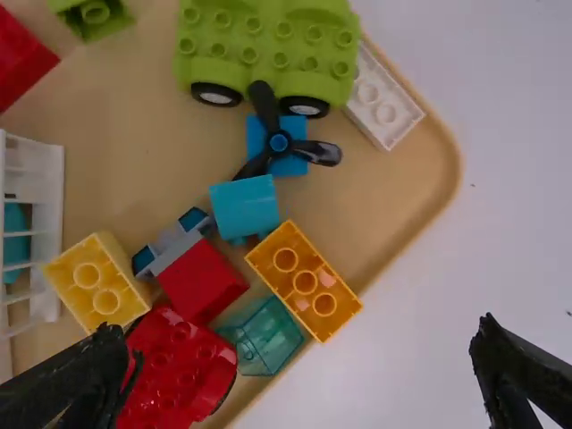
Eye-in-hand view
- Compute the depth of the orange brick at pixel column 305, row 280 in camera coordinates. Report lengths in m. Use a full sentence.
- From the viewpoint of this photo, the orange brick at pixel column 305, row 280 is 0.189 meters away.
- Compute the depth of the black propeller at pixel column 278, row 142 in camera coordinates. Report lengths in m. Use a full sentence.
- From the viewpoint of this photo, the black propeller at pixel column 278, row 142 is 0.179 meters away.
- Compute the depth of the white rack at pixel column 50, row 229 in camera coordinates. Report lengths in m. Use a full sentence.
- From the viewpoint of this photo, the white rack at pixel column 50, row 229 is 0.188 meters away.
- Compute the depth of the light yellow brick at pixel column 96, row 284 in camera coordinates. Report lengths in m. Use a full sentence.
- From the viewpoint of this photo, the light yellow brick at pixel column 96, row 284 is 0.174 meters away.
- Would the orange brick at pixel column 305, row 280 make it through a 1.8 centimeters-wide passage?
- no
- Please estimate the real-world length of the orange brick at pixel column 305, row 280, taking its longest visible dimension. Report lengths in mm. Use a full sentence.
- At its longest, the orange brick at pixel column 305, row 280 measures roughly 64 millimeters.
